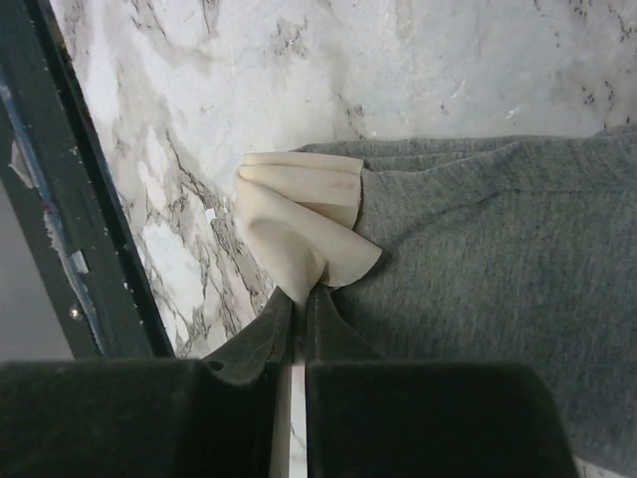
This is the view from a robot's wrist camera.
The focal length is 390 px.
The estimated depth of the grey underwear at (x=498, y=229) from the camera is 0.103 metres.
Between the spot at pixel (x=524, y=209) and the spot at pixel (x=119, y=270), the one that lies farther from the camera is the spot at pixel (x=119, y=270).
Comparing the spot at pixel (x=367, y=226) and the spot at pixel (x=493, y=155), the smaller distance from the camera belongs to the spot at pixel (x=493, y=155).
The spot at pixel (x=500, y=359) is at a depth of 0.107 metres.
